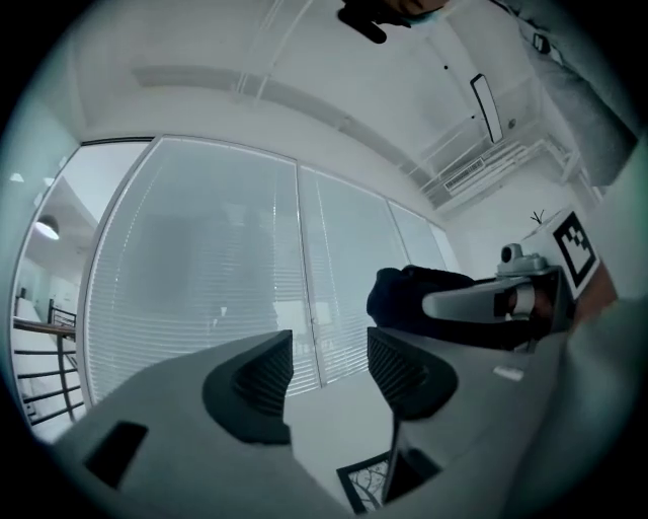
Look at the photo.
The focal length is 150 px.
| closest between the point at (425, 201) and the point at (357, 318) | the point at (357, 318) |
| depth at the point at (269, 226) | 802 mm |
| greater camera distance (the point at (408, 186), the point at (313, 230)) | the point at (408, 186) |
| distance the point at (425, 201) to the point at (357, 318) | 2951 mm |
